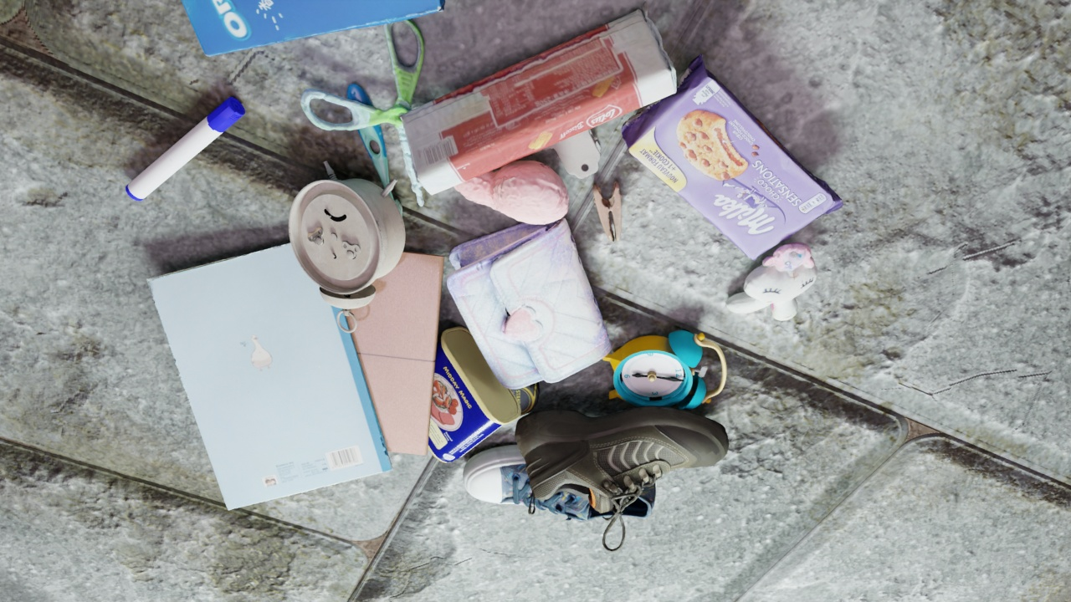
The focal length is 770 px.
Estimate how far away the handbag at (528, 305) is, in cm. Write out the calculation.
Edges: (498, 231), (554, 383)
Physical size ~ 16.2 cm
Size in the image = sqrt((554 - 498)**2 + (383 - 231)**2) = 162 px
Depth = focal length * physical size / size in the image = 770 * 16.2 / 162 = 77.0 cm
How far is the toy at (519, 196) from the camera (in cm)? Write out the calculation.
Edges: (473, 177), (565, 216)
Physical size ~ 8.9 cm
Size in the image = sqrt((565 - 473)**2 + (216 - 177)**2) = 100 px
Depth = focal length * physical size / size in the image = 770 * 8.9 / 100 = 68.5 cm
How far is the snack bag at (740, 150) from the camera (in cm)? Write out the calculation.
Edges: (659, 100), (792, 234)
Physical size ~ 16.8 cm
Size in the image = sqrt((792 - 659)**2 + (234 - 100)**2) = 189 px
Depth = focal length * physical size / size in the image = 770 * 16.8 / 189 = 68.4 cm
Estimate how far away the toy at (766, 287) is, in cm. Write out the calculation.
Edges: (802, 243), (742, 314)
Physical size ~ 9.1 cm
Size in the image = sqrt((802 - 742)**2 + (314 - 243)**2) = 93 px
Depth = focal length * physical size / size in the image = 770 * 9.1 / 93 = 75.3 cm
